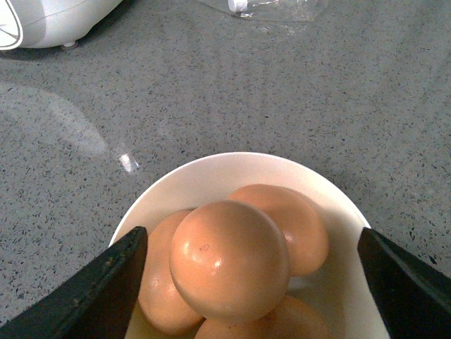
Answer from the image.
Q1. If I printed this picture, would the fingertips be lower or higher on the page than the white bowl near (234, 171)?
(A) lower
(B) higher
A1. (A)

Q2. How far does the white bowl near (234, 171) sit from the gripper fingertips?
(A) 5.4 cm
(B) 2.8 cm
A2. (A)

